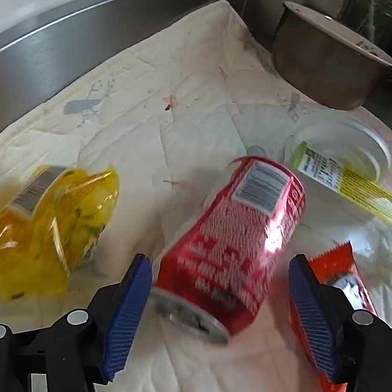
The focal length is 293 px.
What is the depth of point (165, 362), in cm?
15.4
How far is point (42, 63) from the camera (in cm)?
16.3
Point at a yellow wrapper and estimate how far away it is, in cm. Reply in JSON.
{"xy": [52, 239], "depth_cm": 13.9}
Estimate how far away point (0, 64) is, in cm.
13.0
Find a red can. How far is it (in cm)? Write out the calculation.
Position in the image: (237, 242)
Edges: (191, 224), (275, 268)
Size in pixels = √((275 - 191)² + (268 - 224)²) = 95 px
Real size ≈ 5.0 cm
Depth = focal length · real size / size in pixels = 293 · 5.0 / 95 = 15.4 cm
